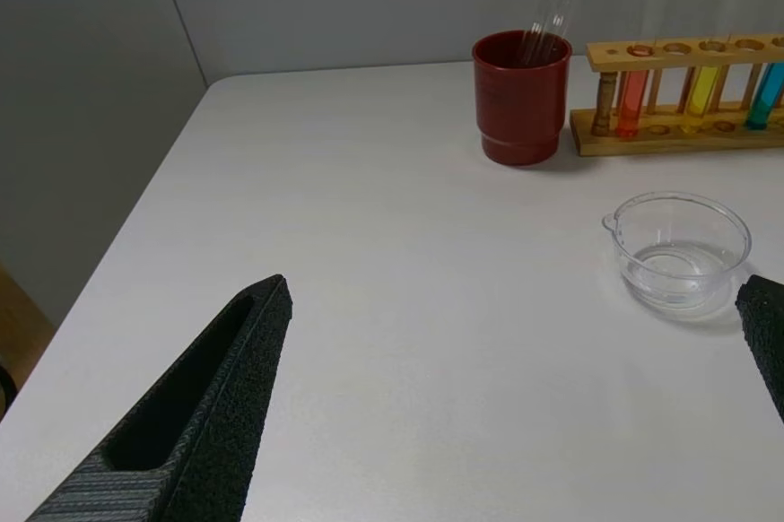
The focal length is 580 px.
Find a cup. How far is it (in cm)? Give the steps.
Location: (521, 92)
Endpoints: (521, 30), (521, 164)
Size in the image = 164 - 30 = 134 px
Actual size ≈ 11.5 cm
Depth = focal length × actual size / size in the image = 580 × 11.5 / 134 = 49.8 cm
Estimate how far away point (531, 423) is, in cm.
32.3
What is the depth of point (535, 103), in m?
0.46
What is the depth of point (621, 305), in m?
0.38
